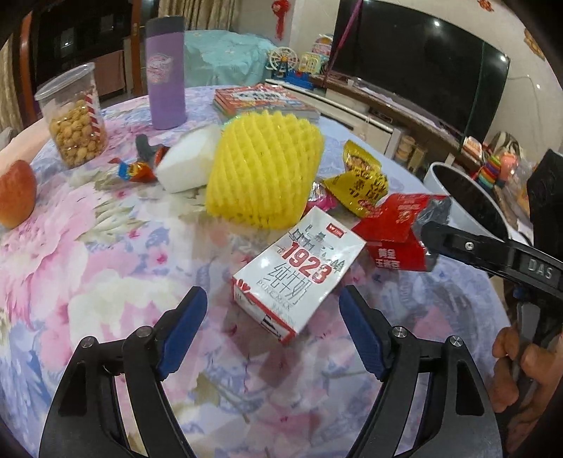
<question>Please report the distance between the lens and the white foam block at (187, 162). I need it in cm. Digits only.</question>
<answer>16.4</answer>
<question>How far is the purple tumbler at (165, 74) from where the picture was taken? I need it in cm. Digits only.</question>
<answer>22.7</answer>
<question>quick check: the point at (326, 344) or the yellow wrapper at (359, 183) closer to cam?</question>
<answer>point at (326, 344)</answer>
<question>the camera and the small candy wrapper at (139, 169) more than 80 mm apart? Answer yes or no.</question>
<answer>Yes</answer>
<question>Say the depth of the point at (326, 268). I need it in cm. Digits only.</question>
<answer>12.7</answer>
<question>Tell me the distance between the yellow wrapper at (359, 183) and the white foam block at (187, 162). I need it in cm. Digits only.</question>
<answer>14.8</answer>
